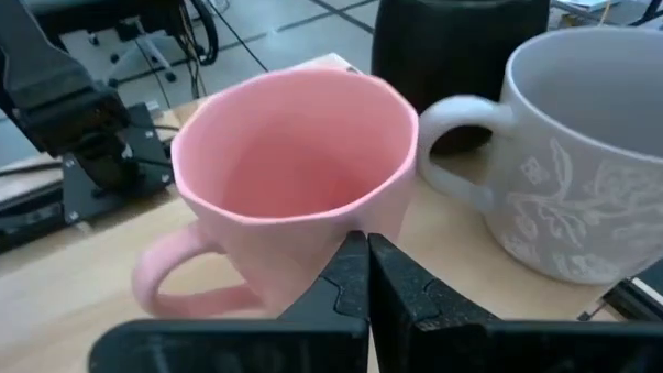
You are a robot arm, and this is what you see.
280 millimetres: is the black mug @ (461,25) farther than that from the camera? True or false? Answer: False
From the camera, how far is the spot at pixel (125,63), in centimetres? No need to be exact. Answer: 226 centimetres
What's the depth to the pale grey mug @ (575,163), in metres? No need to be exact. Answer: 0.13 metres
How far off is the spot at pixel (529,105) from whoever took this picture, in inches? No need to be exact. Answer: 6 inches
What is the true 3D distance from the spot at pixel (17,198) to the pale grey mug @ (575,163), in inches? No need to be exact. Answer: 23 inches
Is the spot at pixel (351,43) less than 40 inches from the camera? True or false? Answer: False
